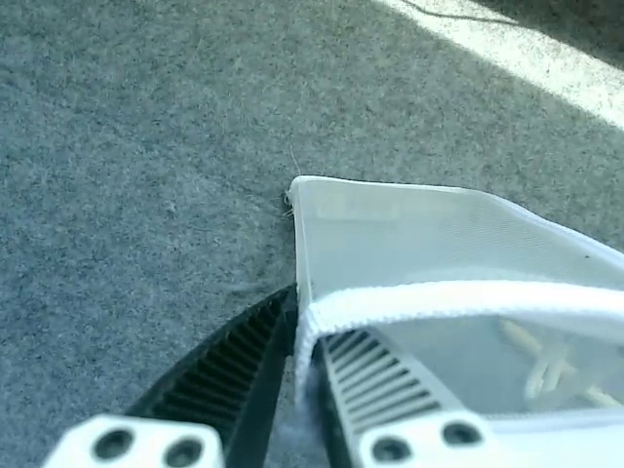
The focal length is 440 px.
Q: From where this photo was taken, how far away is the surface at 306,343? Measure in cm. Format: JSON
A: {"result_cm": 10.9}
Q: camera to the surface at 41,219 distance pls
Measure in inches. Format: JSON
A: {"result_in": 11.8}
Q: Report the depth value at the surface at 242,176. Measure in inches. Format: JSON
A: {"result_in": 12.0}
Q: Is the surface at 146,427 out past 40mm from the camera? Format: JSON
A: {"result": true}
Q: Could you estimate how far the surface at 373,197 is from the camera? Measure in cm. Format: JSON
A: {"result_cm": 28.9}
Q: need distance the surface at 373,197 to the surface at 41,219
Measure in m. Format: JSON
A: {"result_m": 0.224}
